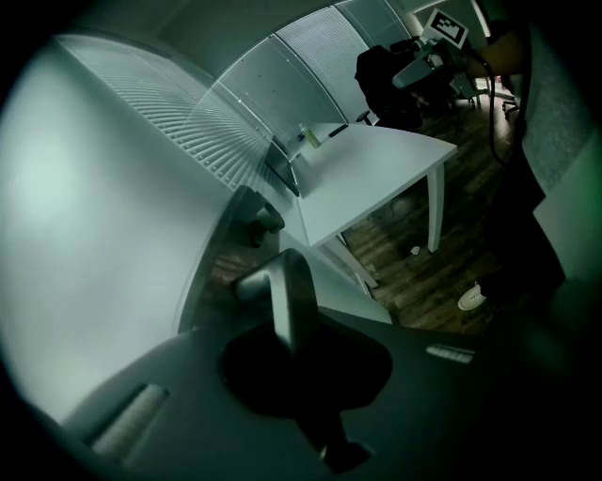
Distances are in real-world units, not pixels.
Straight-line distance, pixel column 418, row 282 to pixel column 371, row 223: 0.643 meters.
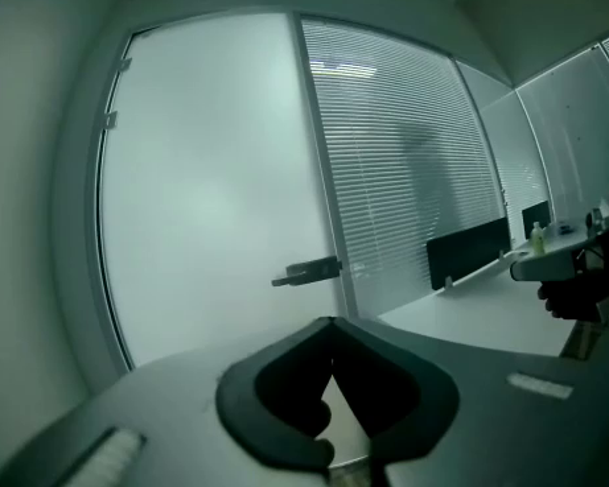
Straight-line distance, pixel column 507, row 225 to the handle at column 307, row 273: 1.312 meters.
